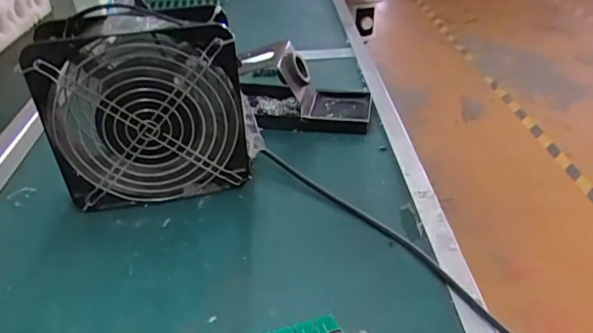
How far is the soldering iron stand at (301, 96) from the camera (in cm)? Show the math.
Endpoints: (241, 87), (370, 93)
Real size ≈ 14.2 cm
Apparent size = √((370 − 241)² + (93 − 87)²) = 129 px
Focal length ≈ 490 px
Distance from the camera = focal length × real size ÷ apparent size = 490 × 14.2 ÷ 129 = 53.9 cm
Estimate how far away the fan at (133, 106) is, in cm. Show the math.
Endpoints: (19, 70), (237, 70)
Real size ≈ 18.2 cm
Apparent size = 237 − 19 = 218 px
Distance from the camera = focal length × real size ÷ apparent size = 490 × 18.2 ÷ 218 = 40.9 cm
